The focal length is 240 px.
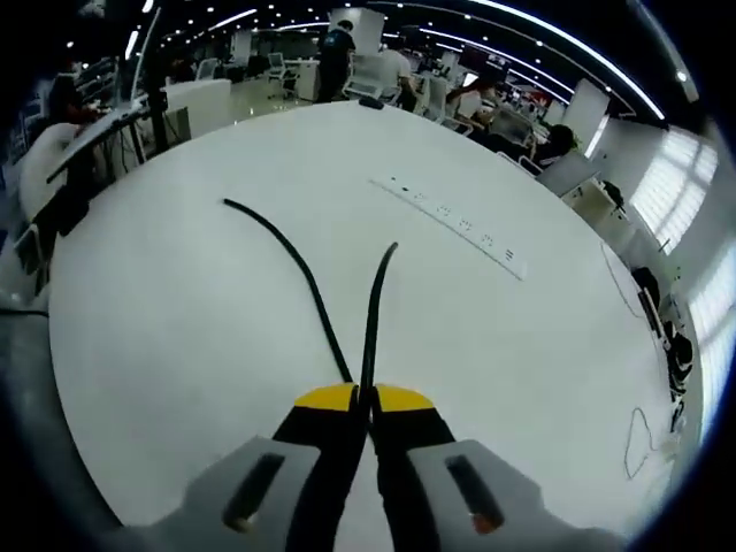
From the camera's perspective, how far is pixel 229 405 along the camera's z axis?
0.15 metres

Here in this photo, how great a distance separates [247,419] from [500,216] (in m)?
0.48

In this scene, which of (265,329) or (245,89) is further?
(245,89)

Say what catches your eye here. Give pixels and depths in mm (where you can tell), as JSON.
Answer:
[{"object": "white counter", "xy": [174, 312], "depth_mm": 183}, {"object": "black cable", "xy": [305, 269]}]

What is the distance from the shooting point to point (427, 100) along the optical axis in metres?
1.74

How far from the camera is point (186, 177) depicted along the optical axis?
12.33 inches

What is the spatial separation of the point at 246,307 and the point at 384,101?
270.7cm

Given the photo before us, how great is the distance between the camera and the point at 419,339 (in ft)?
0.72

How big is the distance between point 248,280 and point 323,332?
0.308 feet

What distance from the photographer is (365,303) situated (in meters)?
0.23

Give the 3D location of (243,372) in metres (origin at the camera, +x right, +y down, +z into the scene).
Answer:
(-0.101, 0.077, 0.170)

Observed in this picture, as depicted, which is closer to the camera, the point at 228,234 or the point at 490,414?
the point at 490,414

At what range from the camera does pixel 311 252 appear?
260 millimetres

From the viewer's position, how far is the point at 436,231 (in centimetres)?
32.5

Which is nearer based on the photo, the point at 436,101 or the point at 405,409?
the point at 405,409

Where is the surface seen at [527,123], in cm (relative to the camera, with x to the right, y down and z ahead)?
(167.5, -161.8, 173.1)

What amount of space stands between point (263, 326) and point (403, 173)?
35.7 centimetres

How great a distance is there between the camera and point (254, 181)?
326mm
